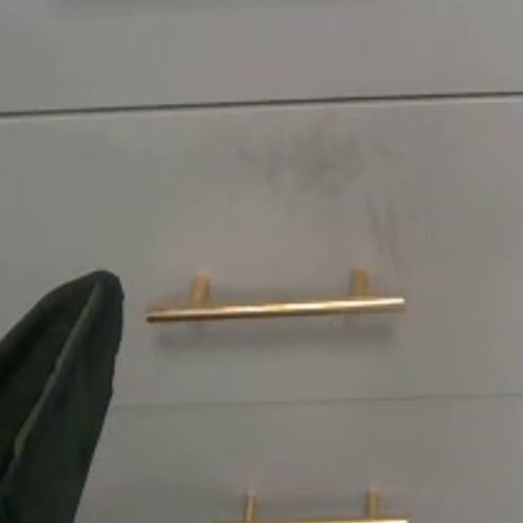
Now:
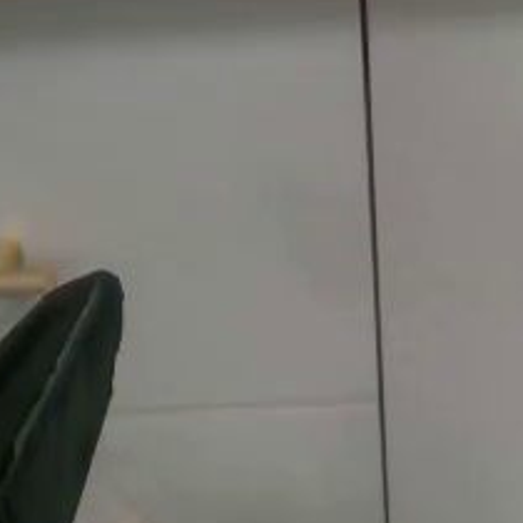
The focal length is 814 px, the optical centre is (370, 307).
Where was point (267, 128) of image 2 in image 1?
out of view
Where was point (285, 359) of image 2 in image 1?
out of view
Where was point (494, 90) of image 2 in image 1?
out of view
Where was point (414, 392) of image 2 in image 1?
out of view
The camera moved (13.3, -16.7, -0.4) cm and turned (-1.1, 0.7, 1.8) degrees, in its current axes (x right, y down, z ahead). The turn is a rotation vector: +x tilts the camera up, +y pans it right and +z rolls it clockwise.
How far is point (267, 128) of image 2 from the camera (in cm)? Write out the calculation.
Same point in image 1: out of view, so can't triangulate
Depth by eye ≈ 33.3 cm
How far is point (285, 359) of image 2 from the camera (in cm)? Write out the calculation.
Same point in image 1: out of view, so can't triangulate
Depth by eye ≈ 43.4 cm
